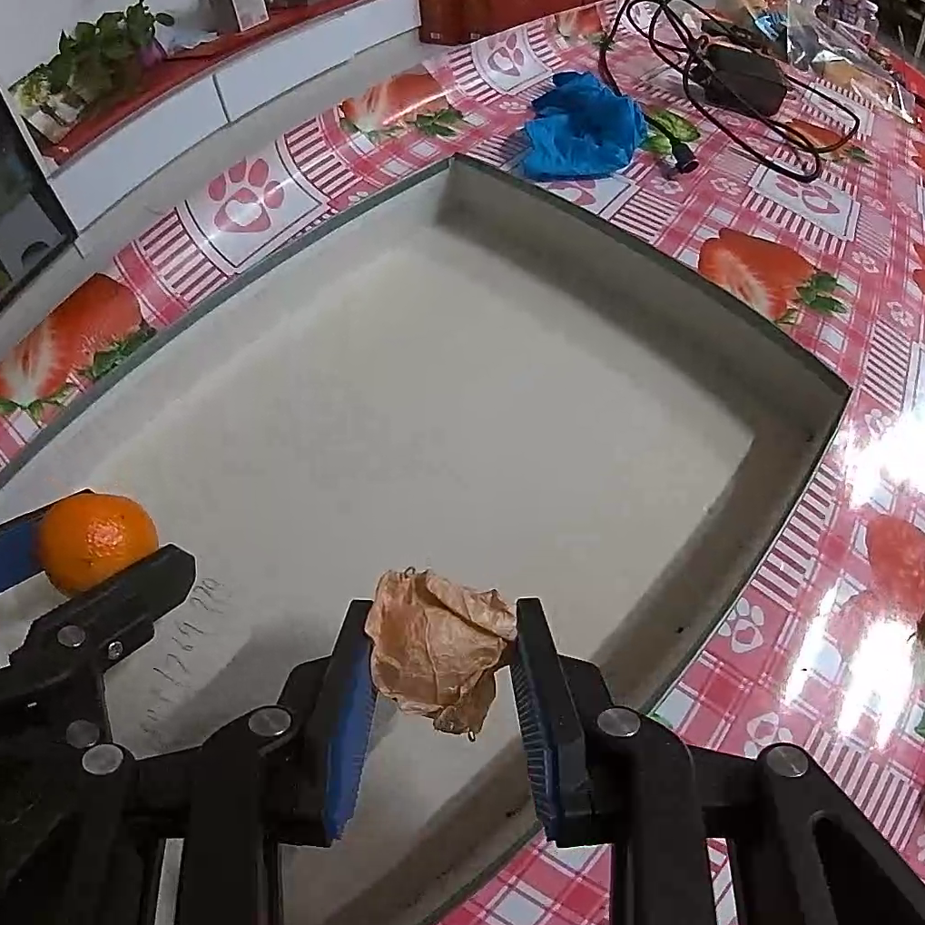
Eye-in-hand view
<question>To reach the orange seen at (89, 537), does the crinkled beige husk fruit seen at (442, 635) need to go left or right, judging by the image?
(A) left (B) right</question>
<answer>A</answer>
<question>is a 1cm opening between the fingers wide enough for the crinkled beige husk fruit seen at (442, 635)?
(A) No (B) Yes</question>
<answer>A</answer>
